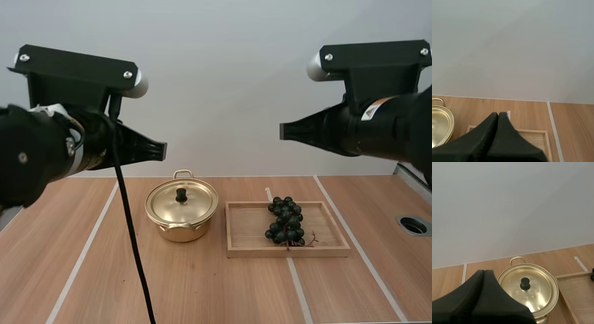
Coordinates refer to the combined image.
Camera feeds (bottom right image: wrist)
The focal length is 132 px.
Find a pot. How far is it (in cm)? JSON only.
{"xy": [529, 288], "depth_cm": 35.3}
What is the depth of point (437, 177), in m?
0.36
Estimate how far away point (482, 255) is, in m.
0.55
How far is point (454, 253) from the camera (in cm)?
53.1
